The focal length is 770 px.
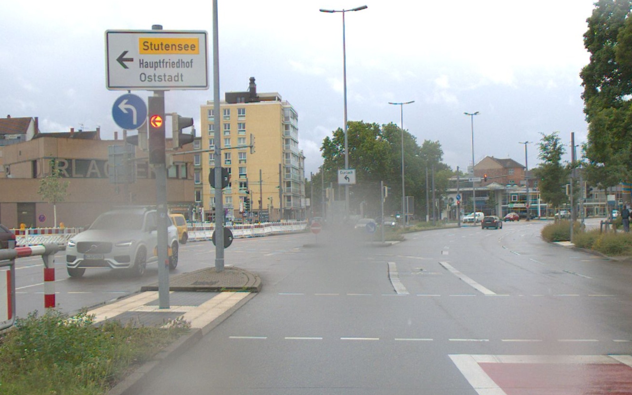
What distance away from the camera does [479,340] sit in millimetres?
9826

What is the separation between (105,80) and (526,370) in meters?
8.37

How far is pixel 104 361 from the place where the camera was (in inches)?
249

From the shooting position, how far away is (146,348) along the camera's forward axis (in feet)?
26.2

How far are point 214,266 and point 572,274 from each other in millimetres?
10049

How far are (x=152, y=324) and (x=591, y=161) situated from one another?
88.4ft

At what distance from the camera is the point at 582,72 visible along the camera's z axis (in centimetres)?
5367

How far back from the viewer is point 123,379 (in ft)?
22.4

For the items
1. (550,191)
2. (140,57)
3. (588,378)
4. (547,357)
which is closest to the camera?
(588,378)

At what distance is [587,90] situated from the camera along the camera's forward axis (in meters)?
53.5

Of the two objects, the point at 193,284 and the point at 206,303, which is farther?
the point at 193,284

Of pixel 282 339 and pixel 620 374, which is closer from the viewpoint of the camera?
pixel 620 374

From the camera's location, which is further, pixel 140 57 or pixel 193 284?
pixel 193 284

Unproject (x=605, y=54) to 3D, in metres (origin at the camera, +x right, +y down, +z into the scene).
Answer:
(18.72, -8.78, 49.76)

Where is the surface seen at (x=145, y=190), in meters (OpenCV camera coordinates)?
(-13.90, -0.55, 63.55)

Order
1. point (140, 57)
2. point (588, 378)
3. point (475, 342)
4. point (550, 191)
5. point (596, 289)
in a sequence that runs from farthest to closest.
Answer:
point (550, 191)
point (596, 289)
point (140, 57)
point (475, 342)
point (588, 378)

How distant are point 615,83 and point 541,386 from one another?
47.2 m

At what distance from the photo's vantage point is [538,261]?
26920 millimetres

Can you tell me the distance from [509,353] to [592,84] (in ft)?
158

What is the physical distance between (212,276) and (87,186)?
4434 cm

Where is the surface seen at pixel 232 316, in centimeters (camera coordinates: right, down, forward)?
(-131, 179, 1217)

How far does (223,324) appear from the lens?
11.3 m

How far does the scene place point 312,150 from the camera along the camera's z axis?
41345 millimetres
